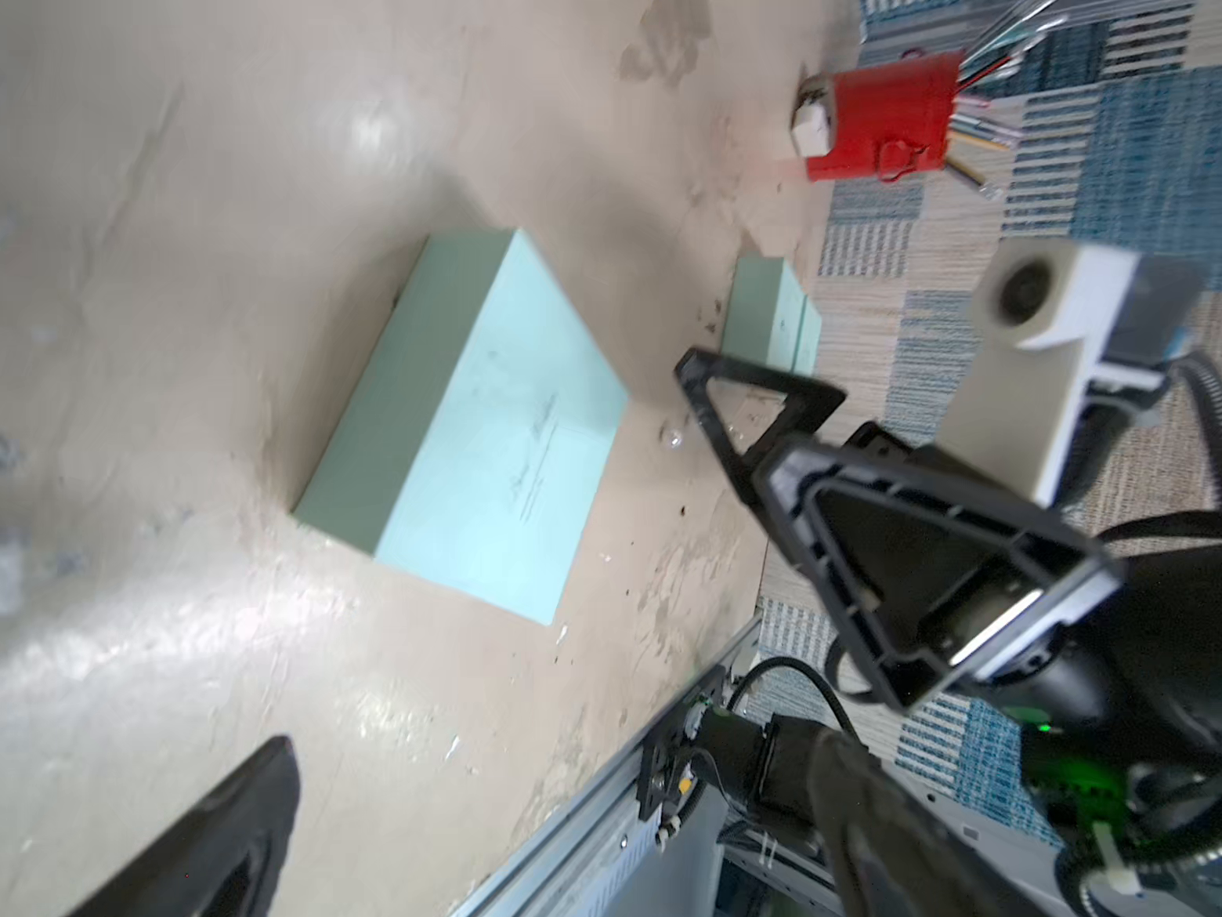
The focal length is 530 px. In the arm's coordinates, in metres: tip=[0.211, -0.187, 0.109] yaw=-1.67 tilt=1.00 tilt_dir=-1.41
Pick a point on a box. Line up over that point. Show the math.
Box: at (483, 440)
Where the gripper would land: (289, 607)
Gap right in the image ≈ 0.040 m
Gap up in the image ≈ 0.040 m
Image right, in the arm's axes = (cos(yaw), sin(yaw)) = (cos(-1.67), sin(-1.67)) = (-0.099, -0.995)
Image up, in the arm's axes = (-sin(yaw), cos(yaw)) = (0.995, -0.099)
Move = gap right × image right + gap up × image up = 0.040 × (-0.099, -0.995) + 0.040 × (0.995, -0.099) = (0.036, -0.044) m
New position = tip + move = (0.211, -0.187) + (0.036, -0.044) = (0.247, -0.231) m
Distance to move = √(0.036² + (-0.044)²) = 0.057 m
Lined up already (within 0.02 m)? 0.057 ≥ 0.02, so no
